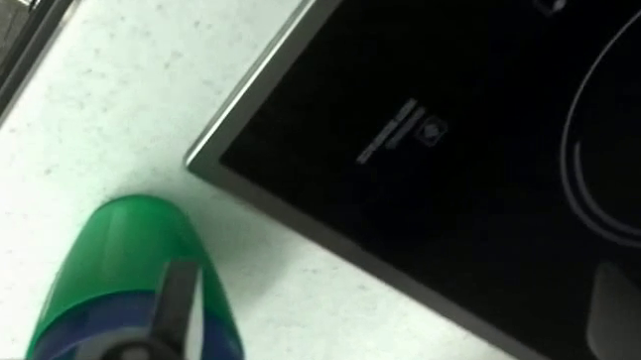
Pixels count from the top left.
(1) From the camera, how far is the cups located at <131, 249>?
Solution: 26.3 centimeters
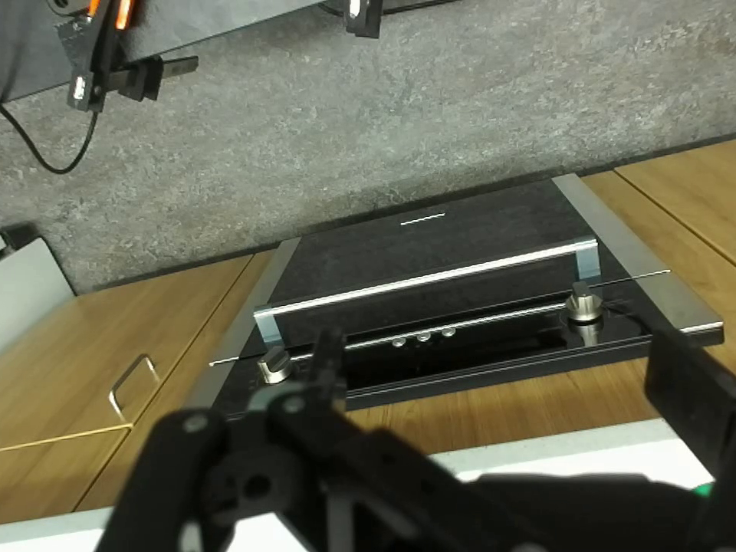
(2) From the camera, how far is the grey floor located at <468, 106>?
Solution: 117.0 centimeters
